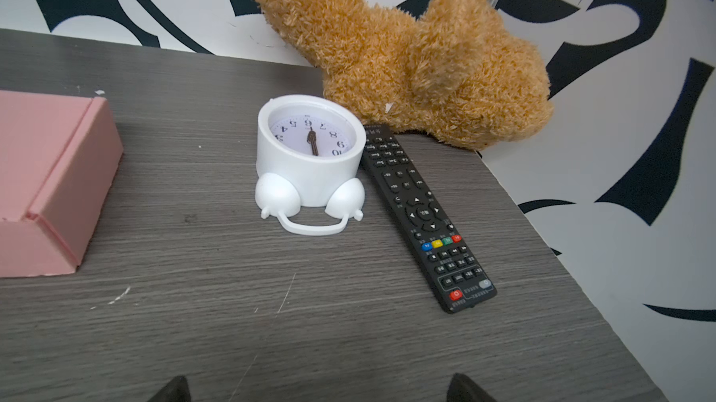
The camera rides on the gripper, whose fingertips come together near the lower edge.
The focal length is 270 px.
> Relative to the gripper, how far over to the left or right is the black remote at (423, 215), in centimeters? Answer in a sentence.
The arm's lateral step to align the jaws with the black remote at (423, 215) is 7.8 centimeters to the right.
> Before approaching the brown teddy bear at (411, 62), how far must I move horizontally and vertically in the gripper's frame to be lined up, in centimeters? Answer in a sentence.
It's 7.3 centimeters to the right and 11.1 centimeters up in the gripper's frame.
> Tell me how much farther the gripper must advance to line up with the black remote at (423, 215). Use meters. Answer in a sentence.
Along where the gripper points, the separation between its tips and the black remote at (423, 215) is 0.139 meters.
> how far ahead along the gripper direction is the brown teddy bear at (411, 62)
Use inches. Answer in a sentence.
The fingertips would draw level with the brown teddy bear at (411, 62) after a forward move of 8.2 inches.
